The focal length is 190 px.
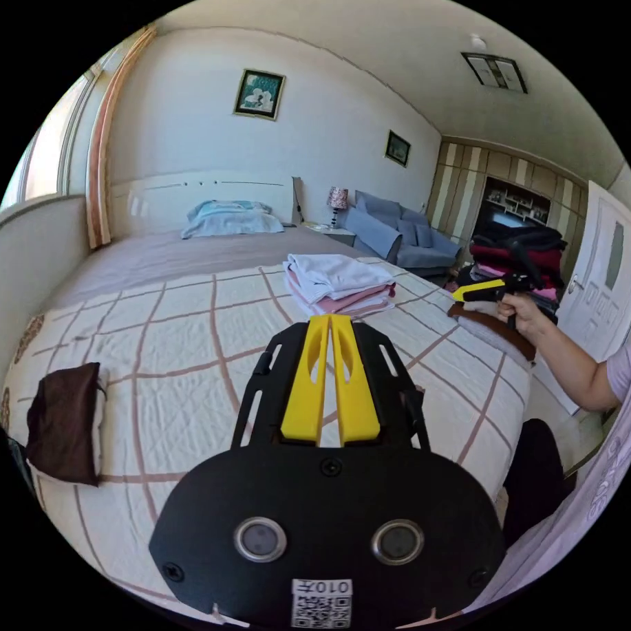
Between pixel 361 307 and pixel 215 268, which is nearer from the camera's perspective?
pixel 361 307

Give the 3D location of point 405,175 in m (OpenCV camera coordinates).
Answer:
(1.523, -2.427, 2.590)

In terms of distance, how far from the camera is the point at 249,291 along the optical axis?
0.64 m

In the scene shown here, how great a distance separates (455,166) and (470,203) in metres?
0.86

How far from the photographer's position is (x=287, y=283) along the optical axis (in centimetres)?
70.3

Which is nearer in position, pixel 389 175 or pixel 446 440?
pixel 446 440

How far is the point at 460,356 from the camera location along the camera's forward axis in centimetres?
46.9

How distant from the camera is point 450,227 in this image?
304.4 centimetres

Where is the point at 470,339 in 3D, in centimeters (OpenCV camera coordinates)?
(54.6, 8.3, 54.7)

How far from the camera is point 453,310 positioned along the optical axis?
0.66 m

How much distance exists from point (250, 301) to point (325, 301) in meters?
0.25

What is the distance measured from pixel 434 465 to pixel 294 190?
95.26 inches

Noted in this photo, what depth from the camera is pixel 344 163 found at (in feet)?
6.70

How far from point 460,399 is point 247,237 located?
1538 mm

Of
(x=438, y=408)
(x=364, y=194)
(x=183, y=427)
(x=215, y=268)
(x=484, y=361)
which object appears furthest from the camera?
(x=364, y=194)

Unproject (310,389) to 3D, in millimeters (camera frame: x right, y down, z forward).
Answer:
(-2, 31, 78)

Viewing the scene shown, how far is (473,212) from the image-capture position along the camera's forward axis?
254.8cm

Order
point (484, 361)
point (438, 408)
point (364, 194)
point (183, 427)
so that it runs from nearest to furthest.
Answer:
point (183, 427) < point (438, 408) < point (484, 361) < point (364, 194)

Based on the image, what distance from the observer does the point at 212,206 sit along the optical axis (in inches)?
56.36

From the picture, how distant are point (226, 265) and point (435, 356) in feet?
2.93

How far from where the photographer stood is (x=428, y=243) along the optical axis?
2.92 metres

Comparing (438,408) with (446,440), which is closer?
(446,440)

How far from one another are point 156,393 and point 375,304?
626 millimetres
